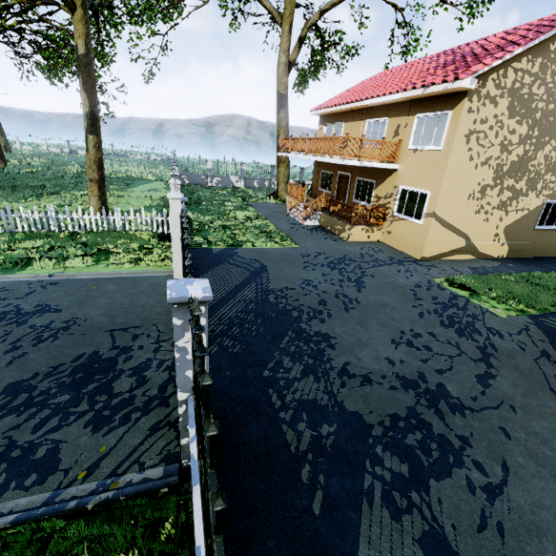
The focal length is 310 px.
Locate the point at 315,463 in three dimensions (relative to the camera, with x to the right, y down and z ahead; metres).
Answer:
(0.52, 2.56, 4.17)

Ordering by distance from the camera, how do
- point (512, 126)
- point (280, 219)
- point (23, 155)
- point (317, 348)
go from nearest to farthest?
1. point (317, 348)
2. point (512, 126)
3. point (280, 219)
4. point (23, 155)

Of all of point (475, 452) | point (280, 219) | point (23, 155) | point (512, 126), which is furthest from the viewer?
point (23, 155)

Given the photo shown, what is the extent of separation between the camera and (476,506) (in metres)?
3.76

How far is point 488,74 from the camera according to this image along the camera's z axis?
1096 centimetres

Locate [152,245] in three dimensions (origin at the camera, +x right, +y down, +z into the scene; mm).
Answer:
(-4836, -1243, 11899)

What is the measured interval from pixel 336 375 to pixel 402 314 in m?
3.64

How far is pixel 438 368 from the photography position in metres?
6.33

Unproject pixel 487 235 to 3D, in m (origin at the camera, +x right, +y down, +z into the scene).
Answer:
(9.81, -2.00, 14.05)

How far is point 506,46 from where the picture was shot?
36.6ft

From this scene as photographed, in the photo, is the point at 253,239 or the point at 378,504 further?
the point at 253,239

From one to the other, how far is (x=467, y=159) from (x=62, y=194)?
22.1m

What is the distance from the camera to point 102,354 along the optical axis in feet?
19.3

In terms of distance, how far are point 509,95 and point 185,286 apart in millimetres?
14719

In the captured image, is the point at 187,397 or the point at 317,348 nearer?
the point at 187,397

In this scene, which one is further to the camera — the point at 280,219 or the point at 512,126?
the point at 280,219

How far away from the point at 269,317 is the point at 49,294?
18.5ft

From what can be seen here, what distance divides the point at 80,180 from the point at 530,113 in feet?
95.3

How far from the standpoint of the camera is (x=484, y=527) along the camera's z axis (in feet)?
11.6

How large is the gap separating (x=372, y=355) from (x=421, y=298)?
158 inches

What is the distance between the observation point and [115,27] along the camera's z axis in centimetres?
2148

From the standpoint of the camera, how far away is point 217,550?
3.53 feet

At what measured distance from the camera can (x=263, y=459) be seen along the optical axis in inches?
164
